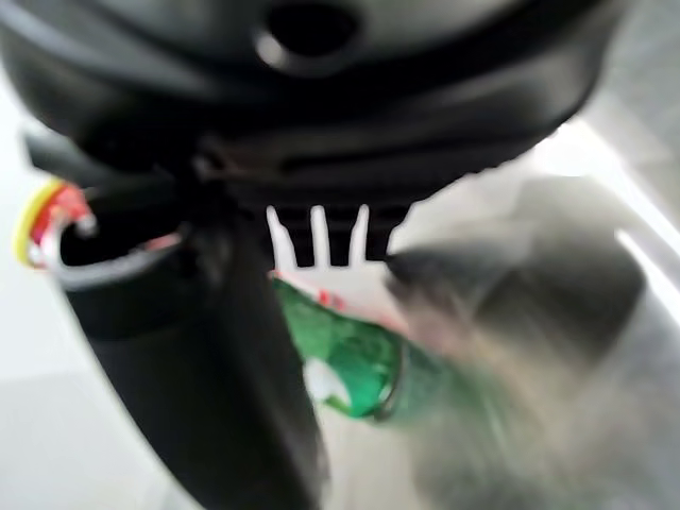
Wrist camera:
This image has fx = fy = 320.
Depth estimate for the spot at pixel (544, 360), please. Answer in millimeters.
102
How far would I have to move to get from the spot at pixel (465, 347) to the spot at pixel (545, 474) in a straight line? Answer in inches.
1.8
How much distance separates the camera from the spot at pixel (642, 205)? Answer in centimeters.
9.4
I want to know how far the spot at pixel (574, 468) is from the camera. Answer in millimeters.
87
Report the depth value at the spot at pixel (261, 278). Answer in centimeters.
6.6
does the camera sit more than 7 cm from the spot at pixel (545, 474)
Yes.
